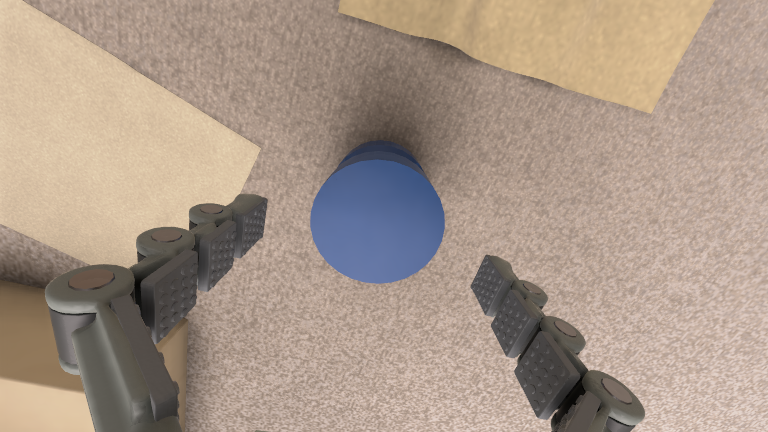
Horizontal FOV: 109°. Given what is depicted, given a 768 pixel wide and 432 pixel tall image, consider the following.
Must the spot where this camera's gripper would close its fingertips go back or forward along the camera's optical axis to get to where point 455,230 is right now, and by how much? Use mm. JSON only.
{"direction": "forward", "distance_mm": 87}

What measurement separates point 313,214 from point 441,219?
0.066 metres

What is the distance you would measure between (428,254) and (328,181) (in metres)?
0.065

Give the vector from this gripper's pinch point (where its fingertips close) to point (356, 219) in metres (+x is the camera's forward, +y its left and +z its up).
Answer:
(-0.005, 0.010, 0.014)

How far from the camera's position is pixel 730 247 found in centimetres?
24.1

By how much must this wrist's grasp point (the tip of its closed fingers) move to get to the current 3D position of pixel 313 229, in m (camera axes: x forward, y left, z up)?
(-0.003, 0.033, 0.008)

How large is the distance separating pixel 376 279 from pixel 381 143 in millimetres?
92

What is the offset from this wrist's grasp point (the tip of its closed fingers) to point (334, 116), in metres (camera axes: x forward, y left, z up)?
(0.054, 0.032, 0.088)

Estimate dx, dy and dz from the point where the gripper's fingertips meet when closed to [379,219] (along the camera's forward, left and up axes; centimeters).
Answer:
(-0.5, -0.2, 1.4)

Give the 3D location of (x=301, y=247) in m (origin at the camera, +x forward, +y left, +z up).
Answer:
(0.242, 0.072, -0.027)

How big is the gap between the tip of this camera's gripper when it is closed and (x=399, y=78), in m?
0.120

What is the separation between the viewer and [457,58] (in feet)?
0.620

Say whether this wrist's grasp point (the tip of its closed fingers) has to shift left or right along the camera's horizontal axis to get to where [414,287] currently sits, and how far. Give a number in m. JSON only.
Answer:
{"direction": "right", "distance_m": 0.032}

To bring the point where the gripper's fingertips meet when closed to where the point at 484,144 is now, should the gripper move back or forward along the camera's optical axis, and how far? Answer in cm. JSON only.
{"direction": "forward", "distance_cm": 6.1}

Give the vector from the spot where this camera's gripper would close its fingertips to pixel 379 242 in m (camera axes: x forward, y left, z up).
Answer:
(0.000, -0.002, 0.001)

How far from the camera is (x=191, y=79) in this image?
0.194 metres

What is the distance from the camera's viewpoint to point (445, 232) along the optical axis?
236 millimetres

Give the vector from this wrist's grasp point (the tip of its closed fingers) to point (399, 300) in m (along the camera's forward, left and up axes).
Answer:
(0.113, -0.019, -0.064)

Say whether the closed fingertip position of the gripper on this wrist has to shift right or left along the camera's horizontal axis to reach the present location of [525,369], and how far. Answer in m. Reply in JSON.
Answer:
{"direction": "right", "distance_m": 0.057}

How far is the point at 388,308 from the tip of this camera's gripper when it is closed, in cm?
13.8
